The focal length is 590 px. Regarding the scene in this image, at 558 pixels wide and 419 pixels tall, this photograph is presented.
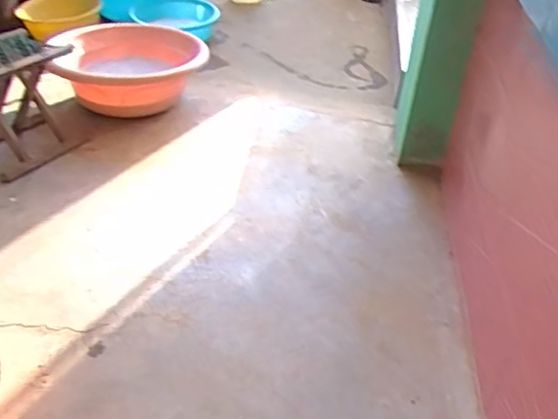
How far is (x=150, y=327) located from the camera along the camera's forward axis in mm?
1125

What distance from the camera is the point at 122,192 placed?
1.469 meters

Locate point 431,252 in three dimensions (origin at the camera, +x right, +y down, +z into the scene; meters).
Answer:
(0.362, 0.103, 1.391)

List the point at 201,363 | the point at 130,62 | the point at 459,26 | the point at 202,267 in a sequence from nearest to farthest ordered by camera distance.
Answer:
the point at 201,363, the point at 202,267, the point at 459,26, the point at 130,62

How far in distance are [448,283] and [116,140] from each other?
0.942 metres

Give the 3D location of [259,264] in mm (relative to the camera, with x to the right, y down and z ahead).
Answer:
(-43, 120, 1285)

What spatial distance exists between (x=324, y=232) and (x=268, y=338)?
36.2 cm

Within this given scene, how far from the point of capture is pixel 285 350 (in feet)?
3.677

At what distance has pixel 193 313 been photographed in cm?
117.3

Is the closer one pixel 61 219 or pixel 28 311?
pixel 28 311

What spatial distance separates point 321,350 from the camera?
1127 mm

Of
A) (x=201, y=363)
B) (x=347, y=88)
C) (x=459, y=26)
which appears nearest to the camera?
(x=201, y=363)

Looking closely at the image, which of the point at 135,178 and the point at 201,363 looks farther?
the point at 135,178

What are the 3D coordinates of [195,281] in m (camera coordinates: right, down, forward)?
(-0.176, 0.150, 1.233)

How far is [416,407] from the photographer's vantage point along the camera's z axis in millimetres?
1048

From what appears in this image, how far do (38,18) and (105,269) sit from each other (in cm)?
142.6

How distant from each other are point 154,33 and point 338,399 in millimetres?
1303

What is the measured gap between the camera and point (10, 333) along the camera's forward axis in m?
1.081

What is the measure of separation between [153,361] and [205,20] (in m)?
1.719

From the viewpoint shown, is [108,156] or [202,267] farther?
[108,156]

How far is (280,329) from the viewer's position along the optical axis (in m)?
1.155

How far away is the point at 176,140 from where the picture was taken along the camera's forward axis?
1645 mm

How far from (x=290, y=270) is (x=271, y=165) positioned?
1.322 ft
